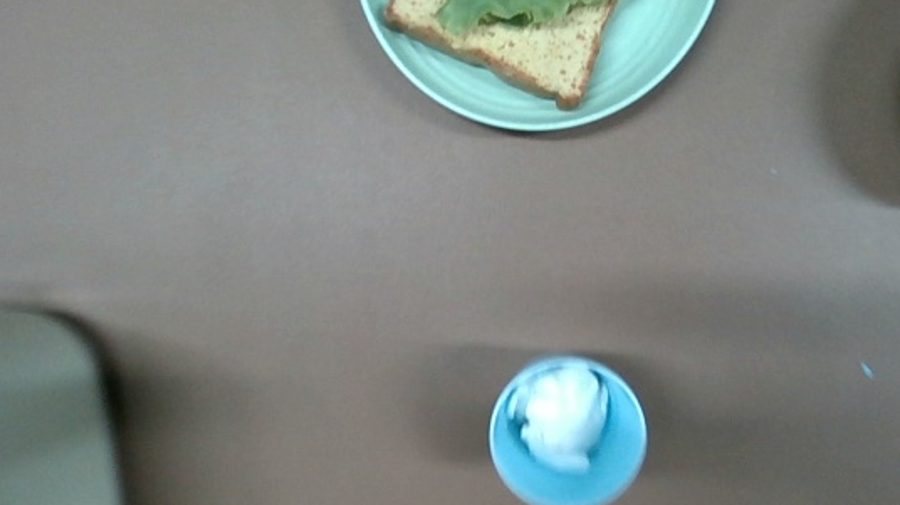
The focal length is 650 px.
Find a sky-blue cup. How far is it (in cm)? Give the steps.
Location: (548, 489)
Opposite edges: (491, 435), (645, 435)
Apparent size = 645 - 491 = 154 px
Actual size ≈ 8.4 cm
Depth = focal length × actual size / apparent size = 650 × 8.4 / 154 = 35.5 cm
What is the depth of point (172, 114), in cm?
38.5
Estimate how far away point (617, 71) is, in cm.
36.1
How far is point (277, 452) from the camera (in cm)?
41.3
